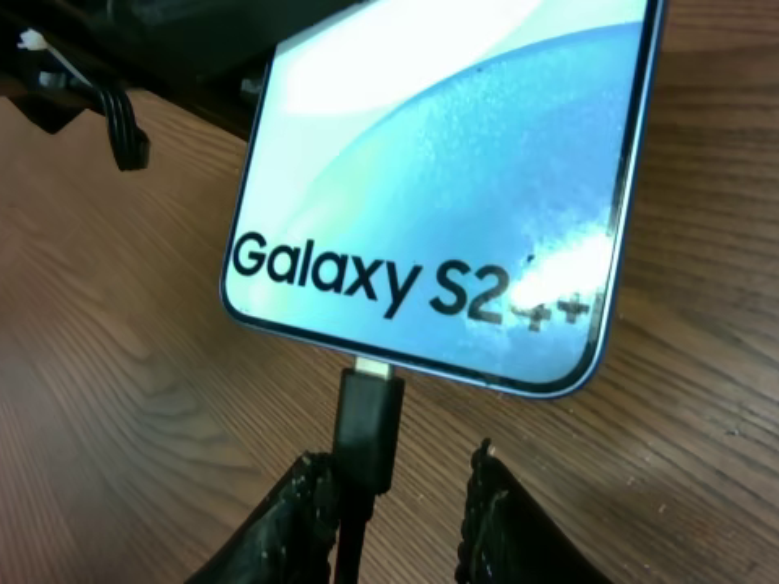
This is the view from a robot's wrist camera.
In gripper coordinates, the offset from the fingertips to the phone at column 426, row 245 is 0.002 m to the right, 0.042 m up and 0.010 m forward.
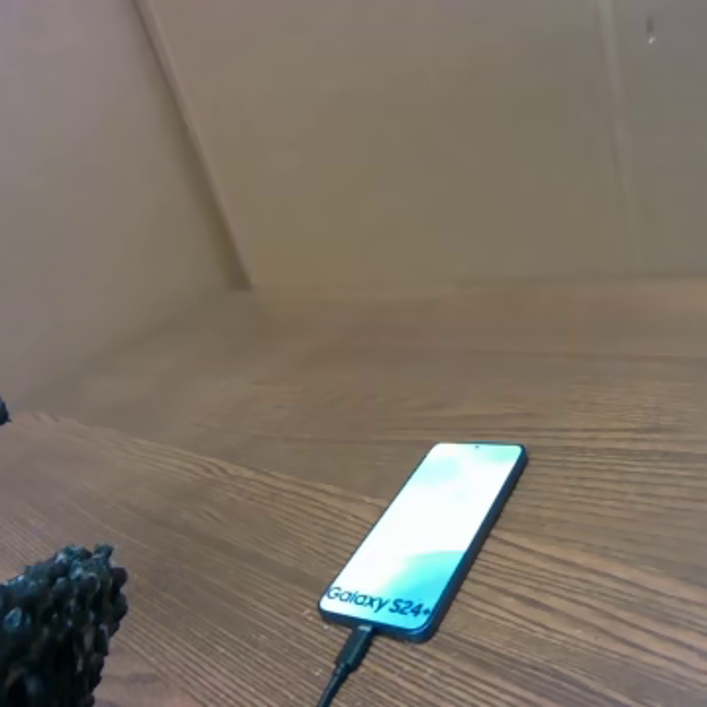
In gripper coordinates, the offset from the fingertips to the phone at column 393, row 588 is 0.024 m to the left, 0.195 m down and 0.195 m forward.
